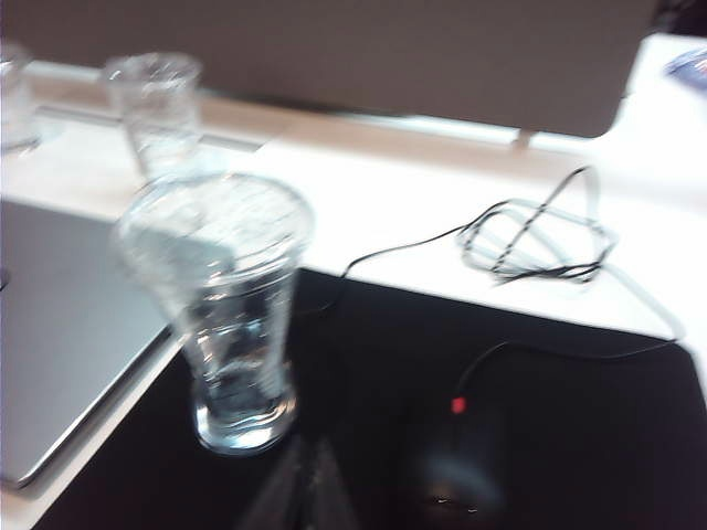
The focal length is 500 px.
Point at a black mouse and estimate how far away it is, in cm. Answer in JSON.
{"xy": [453, 472], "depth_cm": 25.8}
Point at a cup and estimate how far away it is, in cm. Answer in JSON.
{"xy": [214, 243], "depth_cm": 21.8}
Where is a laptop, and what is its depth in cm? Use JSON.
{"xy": [80, 325], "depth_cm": 36.2}
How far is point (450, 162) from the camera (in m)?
0.630
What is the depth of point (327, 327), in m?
0.384
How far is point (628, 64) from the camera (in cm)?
57.3
